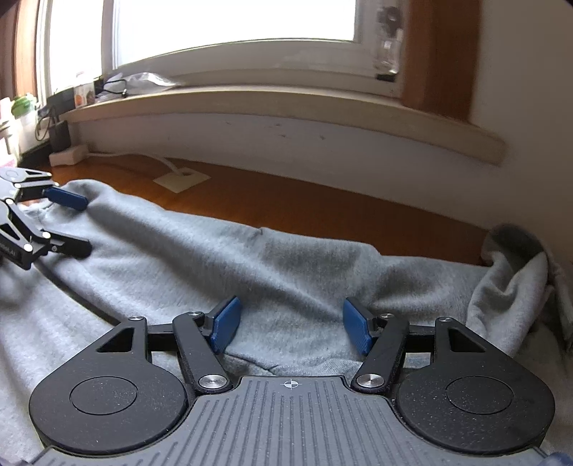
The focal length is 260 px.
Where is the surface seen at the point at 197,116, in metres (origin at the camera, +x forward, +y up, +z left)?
(0.343, 0.177, 0.136)

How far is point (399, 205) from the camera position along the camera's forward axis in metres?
0.30

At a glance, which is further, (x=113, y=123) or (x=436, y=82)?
(x=113, y=123)

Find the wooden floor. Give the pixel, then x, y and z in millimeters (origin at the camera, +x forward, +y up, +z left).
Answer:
(322, 204), at (289, 38, -33)

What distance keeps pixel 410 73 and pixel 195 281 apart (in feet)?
0.87

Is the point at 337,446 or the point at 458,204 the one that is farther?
the point at 458,204

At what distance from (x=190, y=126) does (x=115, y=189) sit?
14.3cm

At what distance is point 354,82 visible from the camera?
0.33 metres

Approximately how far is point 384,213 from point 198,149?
0.28 m

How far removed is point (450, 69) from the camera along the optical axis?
189mm

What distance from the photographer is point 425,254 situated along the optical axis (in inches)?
8.94

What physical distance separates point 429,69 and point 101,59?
2.436 ft

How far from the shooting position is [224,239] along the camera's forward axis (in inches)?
6.85

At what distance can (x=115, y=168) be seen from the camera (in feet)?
1.24

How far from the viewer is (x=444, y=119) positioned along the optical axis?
8.05 inches

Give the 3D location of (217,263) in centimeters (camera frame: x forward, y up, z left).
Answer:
(15.2, -1.4, 4.4)

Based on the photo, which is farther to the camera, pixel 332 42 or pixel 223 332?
pixel 332 42

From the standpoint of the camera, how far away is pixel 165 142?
1.278ft
